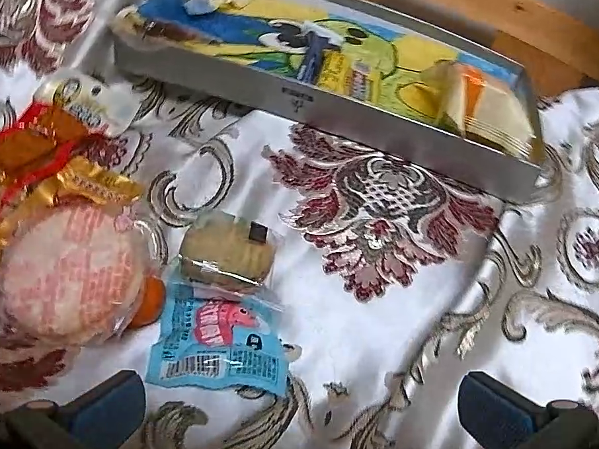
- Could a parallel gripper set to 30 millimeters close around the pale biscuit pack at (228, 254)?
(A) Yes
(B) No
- B
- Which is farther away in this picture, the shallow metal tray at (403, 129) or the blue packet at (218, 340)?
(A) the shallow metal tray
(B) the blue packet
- A
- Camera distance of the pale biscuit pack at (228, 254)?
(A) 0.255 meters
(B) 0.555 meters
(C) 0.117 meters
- A
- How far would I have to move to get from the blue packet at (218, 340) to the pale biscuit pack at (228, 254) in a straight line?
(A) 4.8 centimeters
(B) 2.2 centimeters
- A
